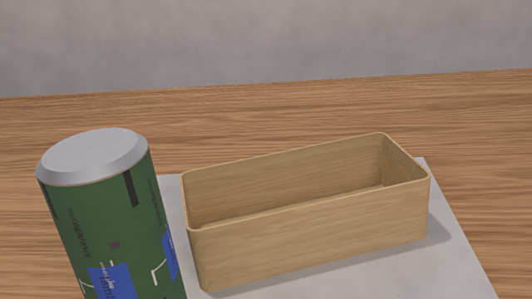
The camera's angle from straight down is 62 deg.
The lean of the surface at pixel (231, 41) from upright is 0 deg.
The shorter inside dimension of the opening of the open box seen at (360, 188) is 0.077 metres.
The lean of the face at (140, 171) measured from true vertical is 0 deg.
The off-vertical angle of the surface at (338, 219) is 0 deg.
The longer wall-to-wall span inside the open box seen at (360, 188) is 0.168 metres.
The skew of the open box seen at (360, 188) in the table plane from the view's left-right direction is 13 deg.
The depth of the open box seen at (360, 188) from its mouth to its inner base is 0.050 metres.
